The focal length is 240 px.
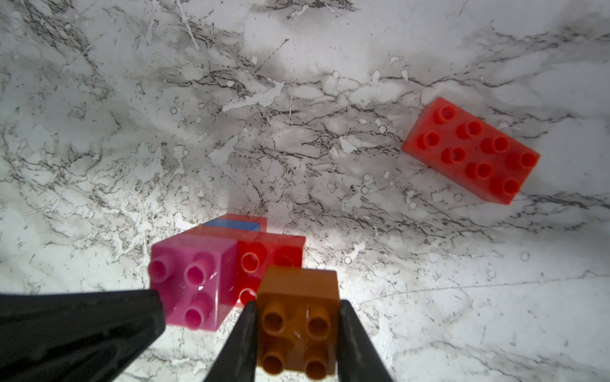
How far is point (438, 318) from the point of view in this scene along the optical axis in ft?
0.546

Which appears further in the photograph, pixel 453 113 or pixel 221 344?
pixel 221 344

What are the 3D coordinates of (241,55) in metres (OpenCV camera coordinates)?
(-0.047, -0.093, 0.169)

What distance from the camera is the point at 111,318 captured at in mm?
79

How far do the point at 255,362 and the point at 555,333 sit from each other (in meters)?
0.197

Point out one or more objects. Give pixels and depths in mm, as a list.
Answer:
- orange brick [298,327]: 85 mm
- loose red brick [470,149]: 141 mm
- long red brick [272,254]: 115 mm

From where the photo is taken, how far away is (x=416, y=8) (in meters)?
0.157

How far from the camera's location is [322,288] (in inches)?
3.55

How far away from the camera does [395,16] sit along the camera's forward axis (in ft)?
0.520

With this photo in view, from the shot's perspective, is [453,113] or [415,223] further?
[415,223]

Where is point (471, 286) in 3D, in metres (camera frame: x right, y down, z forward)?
(0.112, 0.059, 0.163)

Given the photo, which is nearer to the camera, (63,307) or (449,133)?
(63,307)

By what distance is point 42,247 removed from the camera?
19.2 cm

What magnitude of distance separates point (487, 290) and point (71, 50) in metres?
0.356

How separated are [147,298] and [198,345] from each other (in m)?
0.122

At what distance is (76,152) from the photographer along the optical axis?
0.186m

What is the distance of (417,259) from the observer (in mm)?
165

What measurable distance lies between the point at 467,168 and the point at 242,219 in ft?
0.482
